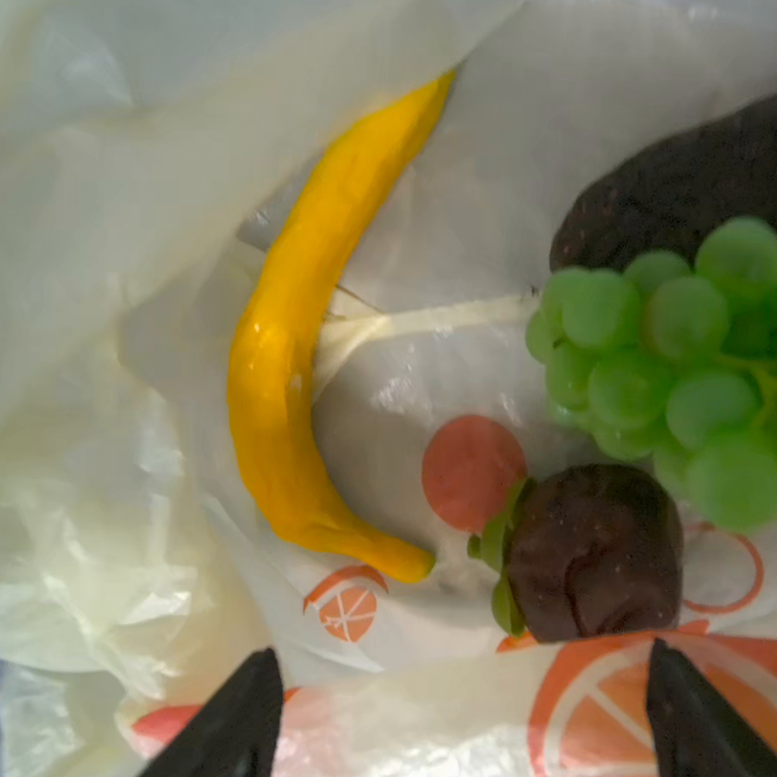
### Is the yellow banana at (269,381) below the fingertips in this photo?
No.

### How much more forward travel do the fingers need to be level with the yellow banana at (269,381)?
Approximately 11.3 cm.

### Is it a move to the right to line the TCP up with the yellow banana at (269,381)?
no

